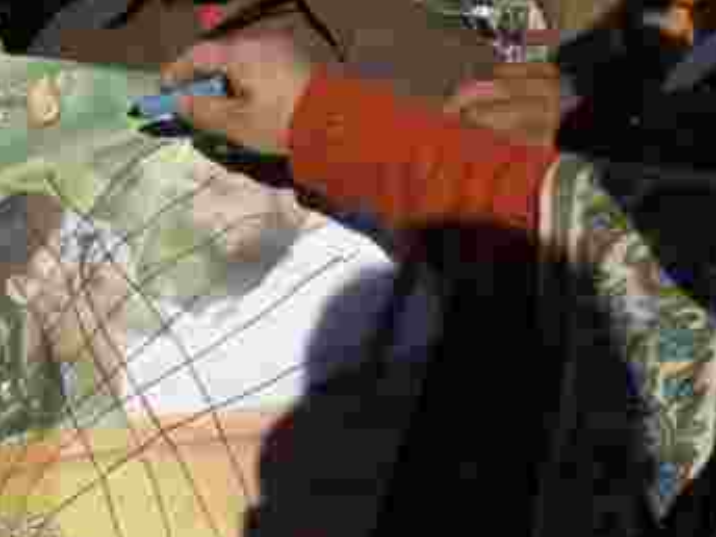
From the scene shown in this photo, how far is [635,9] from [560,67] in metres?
0.34

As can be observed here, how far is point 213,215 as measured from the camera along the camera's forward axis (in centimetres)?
185

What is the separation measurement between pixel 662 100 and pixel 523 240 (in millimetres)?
1293

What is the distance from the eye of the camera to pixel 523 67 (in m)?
2.08

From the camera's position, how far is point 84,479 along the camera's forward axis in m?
1.83

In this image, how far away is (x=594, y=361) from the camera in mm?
1590

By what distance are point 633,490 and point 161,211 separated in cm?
77

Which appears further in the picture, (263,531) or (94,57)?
(94,57)

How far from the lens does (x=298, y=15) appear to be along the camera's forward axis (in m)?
2.11

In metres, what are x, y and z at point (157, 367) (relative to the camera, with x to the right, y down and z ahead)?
(-0.29, 0.14, 1.83)

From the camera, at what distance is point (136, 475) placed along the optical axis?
180 centimetres

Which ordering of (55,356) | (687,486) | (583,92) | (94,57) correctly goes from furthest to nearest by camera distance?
(583,92), (94,57), (55,356), (687,486)

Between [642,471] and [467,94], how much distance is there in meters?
0.60

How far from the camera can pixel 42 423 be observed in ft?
6.20

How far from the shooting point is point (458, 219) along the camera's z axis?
1695 mm

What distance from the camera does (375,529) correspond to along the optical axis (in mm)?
1807

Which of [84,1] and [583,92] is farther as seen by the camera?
[583,92]

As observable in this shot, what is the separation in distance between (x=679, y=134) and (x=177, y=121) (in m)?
1.19

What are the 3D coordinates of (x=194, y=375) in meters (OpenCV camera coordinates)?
(-0.23, 0.15, 1.81)

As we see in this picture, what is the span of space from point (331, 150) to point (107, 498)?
592 millimetres

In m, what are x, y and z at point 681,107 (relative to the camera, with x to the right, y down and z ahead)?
(0.61, -0.31, 2.51)

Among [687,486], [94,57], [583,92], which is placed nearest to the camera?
[687,486]
